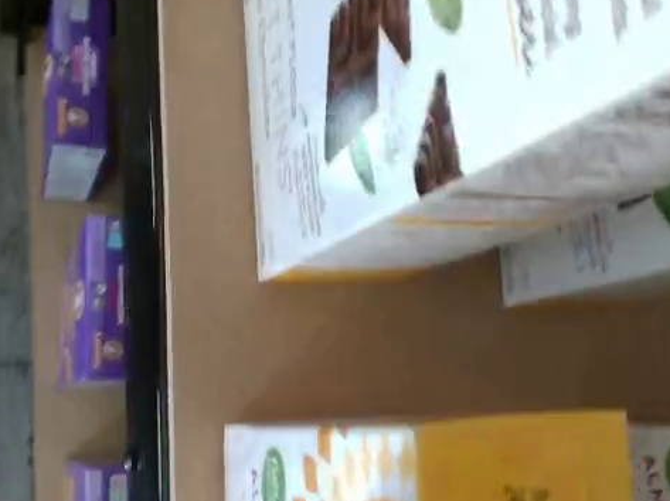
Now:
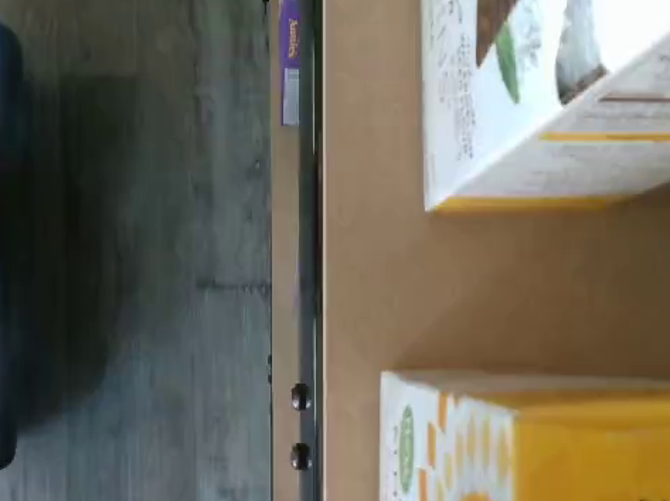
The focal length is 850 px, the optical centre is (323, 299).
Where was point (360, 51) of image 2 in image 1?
[198, 141]
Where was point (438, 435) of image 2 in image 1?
[319, 463]
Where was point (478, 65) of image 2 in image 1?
[327, 162]
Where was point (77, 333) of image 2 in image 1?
out of view
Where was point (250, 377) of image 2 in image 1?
[6, 461]
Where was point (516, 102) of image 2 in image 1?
[371, 193]
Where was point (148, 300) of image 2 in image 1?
out of view
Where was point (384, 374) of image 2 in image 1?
[229, 427]
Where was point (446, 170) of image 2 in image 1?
[288, 245]
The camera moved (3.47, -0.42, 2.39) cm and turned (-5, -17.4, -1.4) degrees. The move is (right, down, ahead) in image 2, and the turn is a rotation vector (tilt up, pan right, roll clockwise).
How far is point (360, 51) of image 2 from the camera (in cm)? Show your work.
In image 1: (198, 141)
Lens distortion: small
Without the rotation = (198, 141) rotated by (5, 17.4, 1.4) degrees = (463, 62)
Disparity in x = 463 - 360 = 103 px
Pixels from centre = 463 - 323 = 140 px
Depth = (focal length · move right - pixels from centre · move ahead) / disparity = (850 · 3.47 - 140 · 2.39) / 103 = (2949.5 - 334.6) / 103 = 2614.9 / 103 = 25.4 cm
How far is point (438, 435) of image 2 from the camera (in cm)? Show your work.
In image 1: (319, 463)
Lens distortion: small
Without the rotation = (319, 463) rotated by (5, 17.4, 1.4) degrees = (580, 395)
Disparity in x = 580 - 438 = 142 px
Pixels from centre = 580 - 323 = 257 px
Depth = (focal length · move right - pixels from centre · move ahead) / disparity = (850 · 3.47 - 257 · 2.39) / 142 = (2949.5 - 614.23) / 142 = 2335.27 / 142 = 16.4 cm
